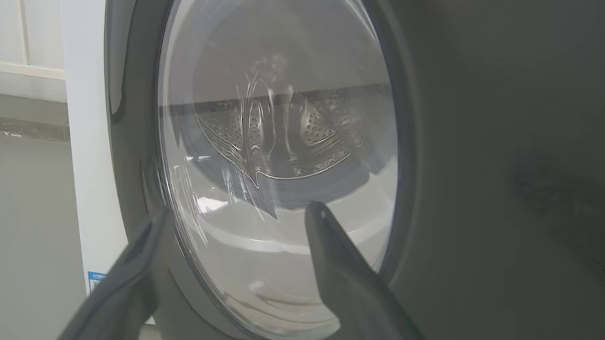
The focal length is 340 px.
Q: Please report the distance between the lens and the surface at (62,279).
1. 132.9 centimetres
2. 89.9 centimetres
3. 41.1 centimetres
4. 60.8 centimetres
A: 4.
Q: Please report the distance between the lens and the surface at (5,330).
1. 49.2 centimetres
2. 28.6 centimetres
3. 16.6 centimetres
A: 1.
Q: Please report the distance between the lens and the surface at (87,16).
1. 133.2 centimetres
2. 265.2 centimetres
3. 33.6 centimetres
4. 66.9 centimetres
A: 3.
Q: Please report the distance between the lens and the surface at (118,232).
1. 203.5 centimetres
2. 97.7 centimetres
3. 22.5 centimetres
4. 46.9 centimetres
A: 4.
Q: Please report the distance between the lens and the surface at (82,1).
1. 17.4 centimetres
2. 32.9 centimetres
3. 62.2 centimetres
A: 2.
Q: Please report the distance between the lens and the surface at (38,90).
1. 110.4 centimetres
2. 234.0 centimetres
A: 1.
